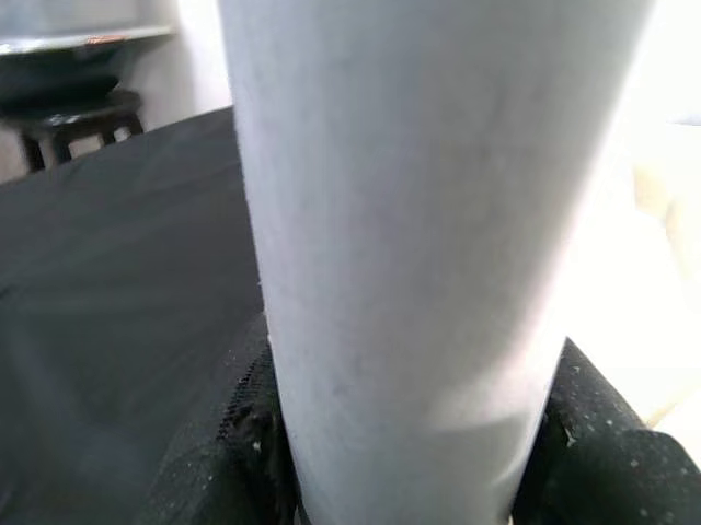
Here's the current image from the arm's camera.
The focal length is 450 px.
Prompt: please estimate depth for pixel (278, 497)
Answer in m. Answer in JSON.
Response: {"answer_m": 0.062}

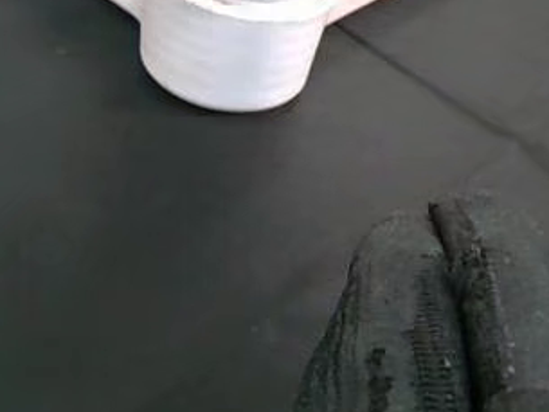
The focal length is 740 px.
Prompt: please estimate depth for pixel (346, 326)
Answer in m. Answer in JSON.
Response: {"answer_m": 0.071}

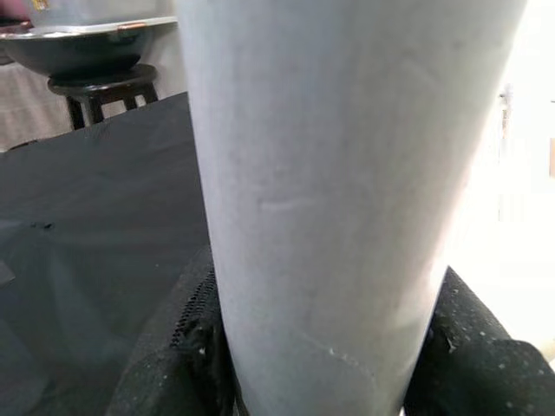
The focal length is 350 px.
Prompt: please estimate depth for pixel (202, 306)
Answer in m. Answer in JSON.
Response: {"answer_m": 0.064}

